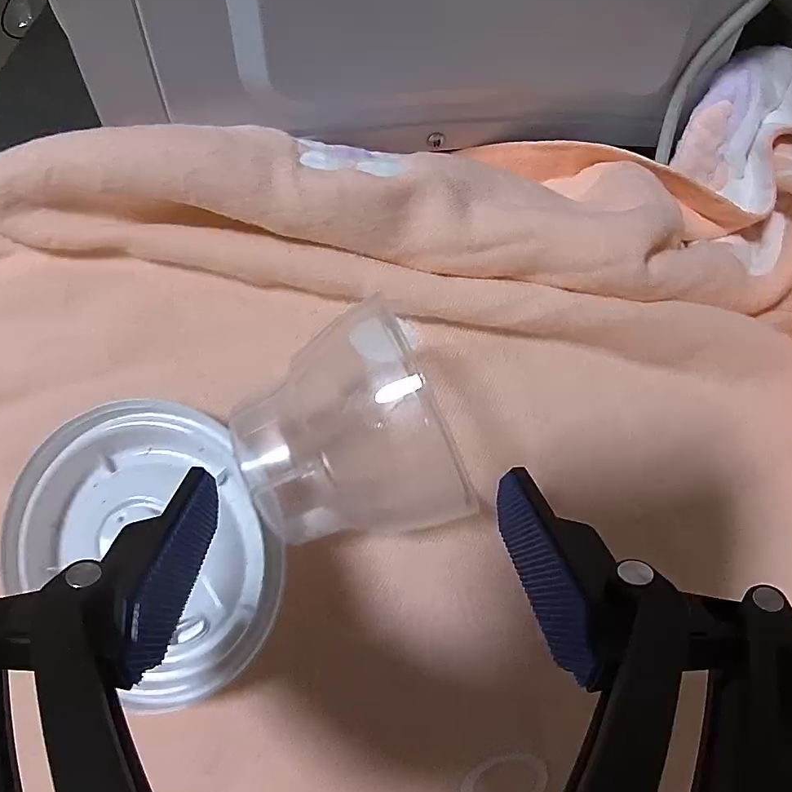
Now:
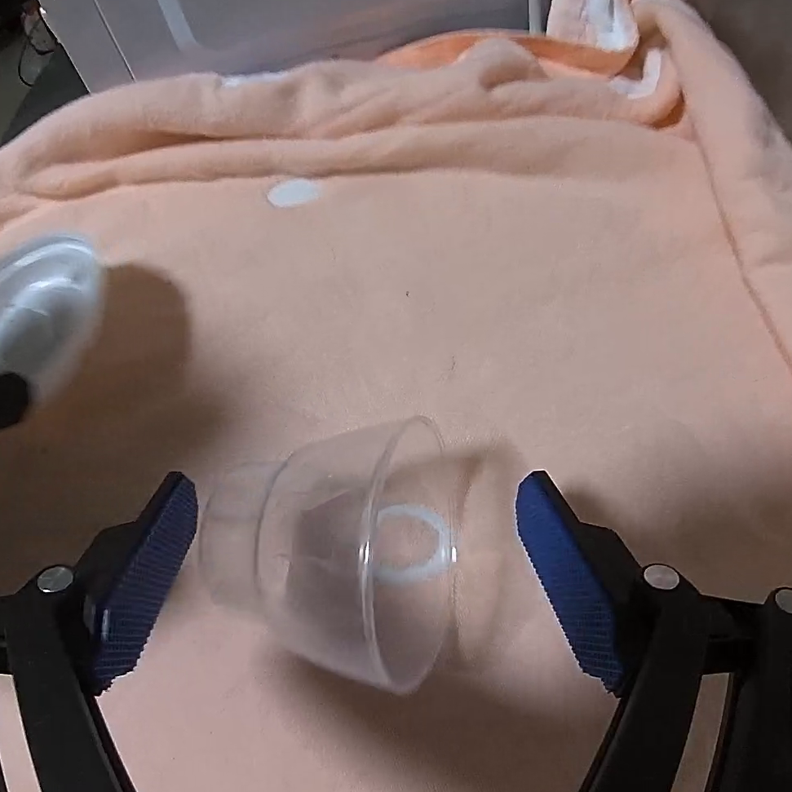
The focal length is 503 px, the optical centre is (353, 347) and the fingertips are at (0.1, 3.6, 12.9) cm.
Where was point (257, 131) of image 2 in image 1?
[345, 245]
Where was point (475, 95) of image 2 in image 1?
[635, 271]
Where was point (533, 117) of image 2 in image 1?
[677, 302]
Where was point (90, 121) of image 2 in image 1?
[102, 171]
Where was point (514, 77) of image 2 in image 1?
[666, 244]
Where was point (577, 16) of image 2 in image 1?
[713, 151]
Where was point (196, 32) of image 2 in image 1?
[273, 74]
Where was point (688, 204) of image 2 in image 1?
[786, 417]
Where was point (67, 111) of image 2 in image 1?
[68, 144]
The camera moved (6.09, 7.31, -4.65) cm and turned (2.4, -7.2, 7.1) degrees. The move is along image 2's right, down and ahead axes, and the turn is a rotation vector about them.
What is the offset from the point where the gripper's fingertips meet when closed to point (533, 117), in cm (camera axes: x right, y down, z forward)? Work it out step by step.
Match in image 1: (677, 302)
Lens distortion: too large to triangulate
Depth by eye ~ 19.2 cm
Right of the camera ~ 7.8 cm
Down from the camera ~ -10.0 cm
Offset = (right, down, depth) - fingertips = (7.8, -10.0, 19.2) - (0.1, 3.6, 12.9) = (7.7, -13.6, 6.3) cm
Between the fingers? no
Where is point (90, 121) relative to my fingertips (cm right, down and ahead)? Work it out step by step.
Match in image 1: (102, 171)
Lens distortion: too large to triangulate
Depth by eye ~ 22.5 cm
Right of the camera ~ -14.3 cm
Down from the camera ~ -12.3 cm
Offset = (right, down, depth) - fingertips = (-14.3, -12.3, 22.5) - (0.1, 3.6, 12.9) = (-14.4, -15.9, 9.6) cm
Between the fingers? no
